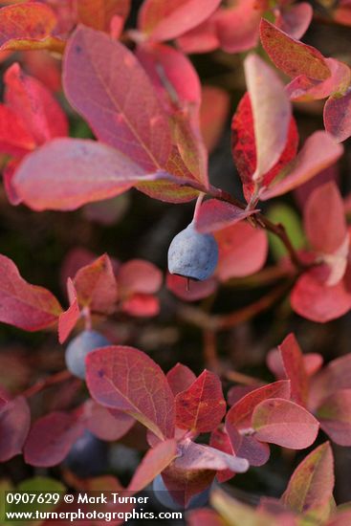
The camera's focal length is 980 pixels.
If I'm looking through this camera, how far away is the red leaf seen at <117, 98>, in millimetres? 144
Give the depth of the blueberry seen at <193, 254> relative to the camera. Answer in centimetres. 15.9
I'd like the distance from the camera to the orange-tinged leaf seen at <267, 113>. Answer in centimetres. 13.7
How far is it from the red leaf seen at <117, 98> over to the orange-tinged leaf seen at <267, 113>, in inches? 0.9
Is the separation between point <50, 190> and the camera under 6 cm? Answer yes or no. no
